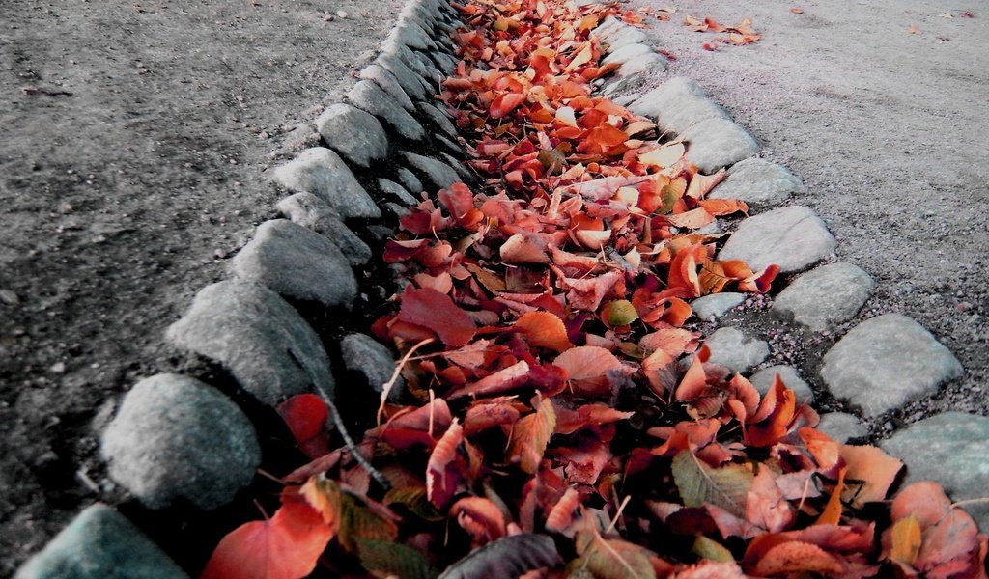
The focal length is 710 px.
Looking at this picture, how long is the red leaf at [437, 316]? Report lengths in mm.
Answer: 92
What size is the flat stone at [254, 341] along its longest edge? Report lengths in mm.
Answer: 148
Who's farther from the camera here, the orange leaf at [544, 330] or the green leaf at [711, 483]?
Answer: orange leaf
I need the actual distance from the green leaf at [711, 483] to the orange leaf at [544, 330], not the on-screen one. Report lengths in mm.
Answer: 254
